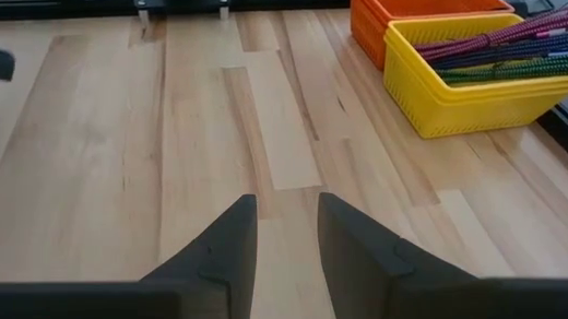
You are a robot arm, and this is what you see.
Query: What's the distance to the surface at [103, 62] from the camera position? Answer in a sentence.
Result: By my estimate, the surface at [103, 62] is 387 millimeters from the camera.
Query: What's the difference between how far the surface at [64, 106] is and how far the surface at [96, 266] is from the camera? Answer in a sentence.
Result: The depth gap between the surface at [96, 266] and the farther surface at [64, 106] is 95 millimeters.
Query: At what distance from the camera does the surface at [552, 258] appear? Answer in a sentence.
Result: The depth of the surface at [552, 258] is 287 millimeters.
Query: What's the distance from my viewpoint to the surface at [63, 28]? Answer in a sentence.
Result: The camera is separated from the surface at [63, 28] by 424 millimeters.
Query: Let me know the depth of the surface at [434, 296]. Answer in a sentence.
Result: The depth of the surface at [434, 296] is 53 millimeters.
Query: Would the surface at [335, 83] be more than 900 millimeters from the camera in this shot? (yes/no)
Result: no
